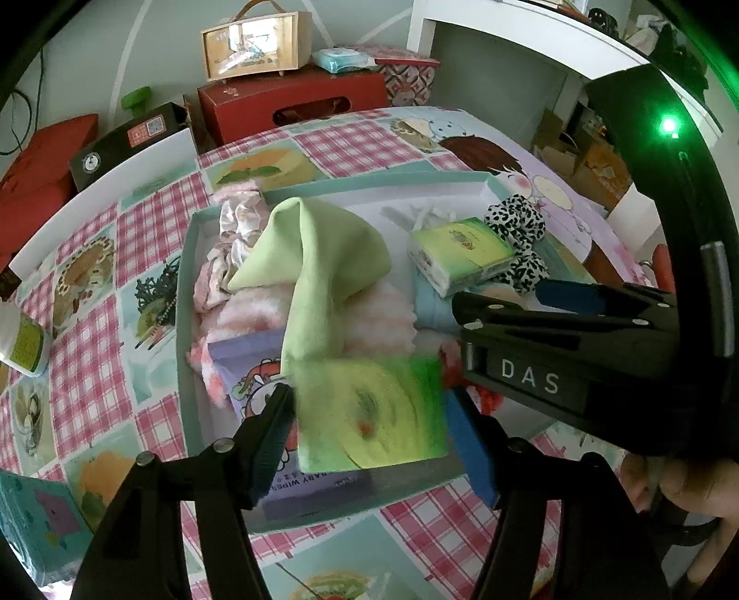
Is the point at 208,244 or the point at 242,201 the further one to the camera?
the point at 208,244

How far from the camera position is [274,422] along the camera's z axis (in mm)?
86

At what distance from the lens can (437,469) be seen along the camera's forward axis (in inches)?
5.68

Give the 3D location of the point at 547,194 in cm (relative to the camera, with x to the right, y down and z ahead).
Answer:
(22.5, -15.5, 28.1)

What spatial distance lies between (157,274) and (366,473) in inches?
8.91

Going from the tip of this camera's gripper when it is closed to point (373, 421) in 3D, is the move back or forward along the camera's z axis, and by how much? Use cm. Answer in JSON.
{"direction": "back", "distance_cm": 3.3}

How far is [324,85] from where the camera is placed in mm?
364

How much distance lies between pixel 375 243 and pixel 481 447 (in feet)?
0.400

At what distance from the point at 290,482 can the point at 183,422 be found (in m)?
0.064

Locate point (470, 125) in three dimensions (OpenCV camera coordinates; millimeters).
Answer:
(167, -312, 362)

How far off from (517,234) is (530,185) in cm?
15.3

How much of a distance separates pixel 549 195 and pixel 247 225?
1.116 feet

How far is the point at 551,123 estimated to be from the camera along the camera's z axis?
99.7cm

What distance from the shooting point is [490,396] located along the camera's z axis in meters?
0.141

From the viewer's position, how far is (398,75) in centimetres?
45.2

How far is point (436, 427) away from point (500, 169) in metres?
0.338

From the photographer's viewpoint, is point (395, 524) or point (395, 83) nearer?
point (395, 524)

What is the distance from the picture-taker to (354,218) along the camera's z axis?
0.142 metres

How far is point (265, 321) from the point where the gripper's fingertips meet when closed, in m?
0.064

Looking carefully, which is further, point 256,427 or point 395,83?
point 395,83

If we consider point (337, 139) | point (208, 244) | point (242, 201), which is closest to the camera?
point (242, 201)

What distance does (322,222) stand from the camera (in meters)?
0.112

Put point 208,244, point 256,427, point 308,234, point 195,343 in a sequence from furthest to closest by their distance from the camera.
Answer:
point 208,244, point 195,343, point 308,234, point 256,427

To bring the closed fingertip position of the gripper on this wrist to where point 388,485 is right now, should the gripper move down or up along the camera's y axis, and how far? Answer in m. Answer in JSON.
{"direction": "down", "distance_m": 0.059}

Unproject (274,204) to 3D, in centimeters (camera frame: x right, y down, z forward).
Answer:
(-7.7, -9.3, 21.1)

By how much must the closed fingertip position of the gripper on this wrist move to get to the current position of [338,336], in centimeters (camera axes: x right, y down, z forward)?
(-1.4, -2.6, 0.3)

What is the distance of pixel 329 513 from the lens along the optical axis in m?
0.120
